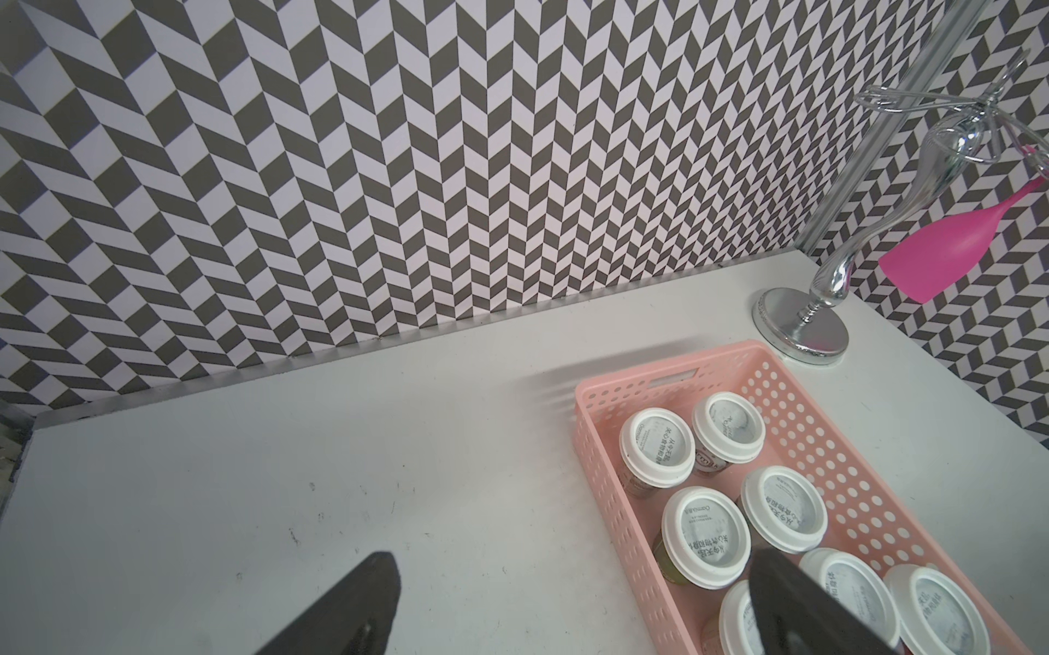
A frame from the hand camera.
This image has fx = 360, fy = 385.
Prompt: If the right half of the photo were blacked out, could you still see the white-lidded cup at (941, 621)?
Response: no

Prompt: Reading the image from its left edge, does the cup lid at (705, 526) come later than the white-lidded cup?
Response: no

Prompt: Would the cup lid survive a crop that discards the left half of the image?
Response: yes

